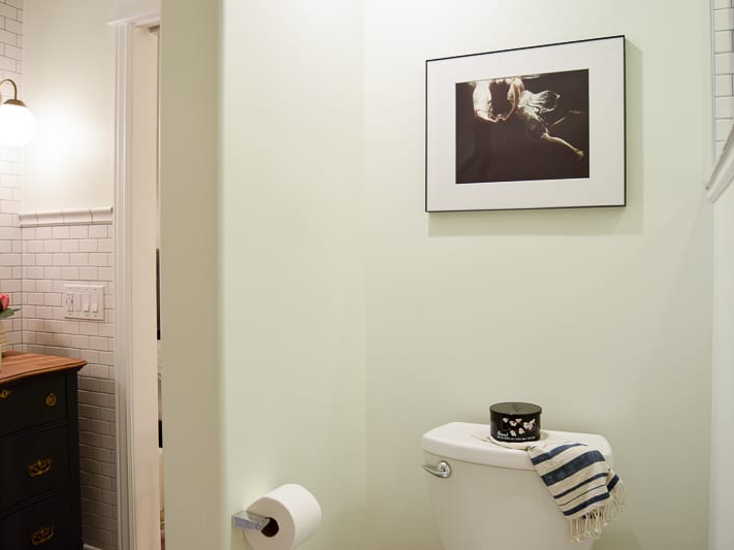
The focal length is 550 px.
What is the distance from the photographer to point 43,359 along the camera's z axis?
209 cm

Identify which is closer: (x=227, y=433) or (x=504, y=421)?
(x=227, y=433)

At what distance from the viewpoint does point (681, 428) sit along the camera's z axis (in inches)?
54.6

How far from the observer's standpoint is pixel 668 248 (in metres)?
1.40

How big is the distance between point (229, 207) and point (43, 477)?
1.47m

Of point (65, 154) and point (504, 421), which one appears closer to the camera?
point (504, 421)

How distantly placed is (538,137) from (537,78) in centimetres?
16

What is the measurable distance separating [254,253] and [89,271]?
128 centimetres

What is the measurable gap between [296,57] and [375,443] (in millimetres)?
1129

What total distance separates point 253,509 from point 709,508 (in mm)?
1107

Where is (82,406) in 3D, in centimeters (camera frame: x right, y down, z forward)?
(-114, 52, 223)

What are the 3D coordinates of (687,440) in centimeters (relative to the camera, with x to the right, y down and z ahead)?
(80, 41, 138)

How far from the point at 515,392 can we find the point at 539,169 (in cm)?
62

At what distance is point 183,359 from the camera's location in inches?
44.4

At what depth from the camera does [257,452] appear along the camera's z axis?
1194mm

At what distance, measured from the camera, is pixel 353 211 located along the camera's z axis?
5.49 ft

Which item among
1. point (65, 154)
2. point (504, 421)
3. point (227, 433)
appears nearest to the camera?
point (227, 433)

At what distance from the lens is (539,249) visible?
5.01 feet

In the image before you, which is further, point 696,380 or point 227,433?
point 696,380

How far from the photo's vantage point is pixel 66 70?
7.27 feet

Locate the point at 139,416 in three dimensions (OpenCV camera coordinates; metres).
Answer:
(-0.85, 0.53, 2.09)

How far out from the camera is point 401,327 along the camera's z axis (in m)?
1.68

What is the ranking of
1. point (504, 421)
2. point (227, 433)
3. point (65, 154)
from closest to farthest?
point (227, 433)
point (504, 421)
point (65, 154)
